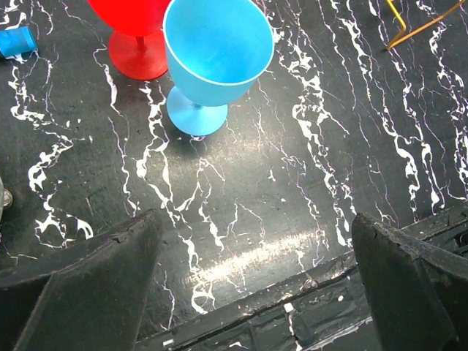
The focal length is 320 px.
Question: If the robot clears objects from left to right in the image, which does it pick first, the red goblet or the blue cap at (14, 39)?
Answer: the blue cap

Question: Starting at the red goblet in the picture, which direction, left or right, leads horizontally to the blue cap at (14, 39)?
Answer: left

